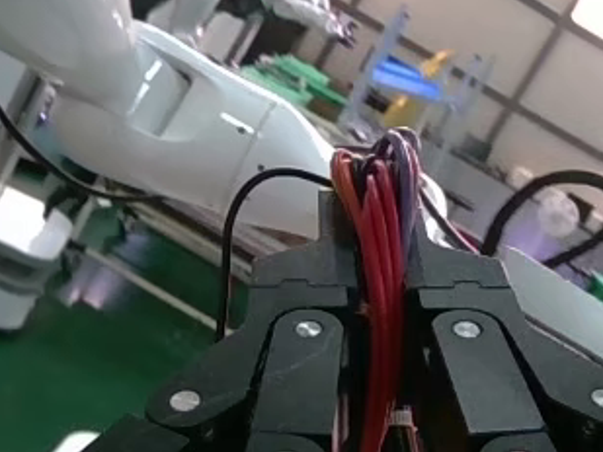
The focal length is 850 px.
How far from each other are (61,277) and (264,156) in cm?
290.4

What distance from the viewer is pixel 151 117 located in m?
0.53

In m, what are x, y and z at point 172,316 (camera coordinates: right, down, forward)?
(-0.521, 0.366, 3.465)

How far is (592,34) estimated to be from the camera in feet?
25.86

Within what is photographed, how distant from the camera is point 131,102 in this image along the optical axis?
53.1 cm

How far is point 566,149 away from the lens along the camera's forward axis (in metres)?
8.09

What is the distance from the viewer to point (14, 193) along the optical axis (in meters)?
2.85

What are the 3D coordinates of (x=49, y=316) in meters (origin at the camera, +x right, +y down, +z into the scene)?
(-0.877, 0.315, 2.983)

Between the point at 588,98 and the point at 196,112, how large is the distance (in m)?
8.04

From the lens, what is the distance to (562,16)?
788.5 centimetres

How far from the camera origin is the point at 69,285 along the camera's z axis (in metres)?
3.26

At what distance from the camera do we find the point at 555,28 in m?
7.91

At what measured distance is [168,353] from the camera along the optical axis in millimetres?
3173

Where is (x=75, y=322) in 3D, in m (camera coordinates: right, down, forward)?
(-0.800, 0.341, 3.028)

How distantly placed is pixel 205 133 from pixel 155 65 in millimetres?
57
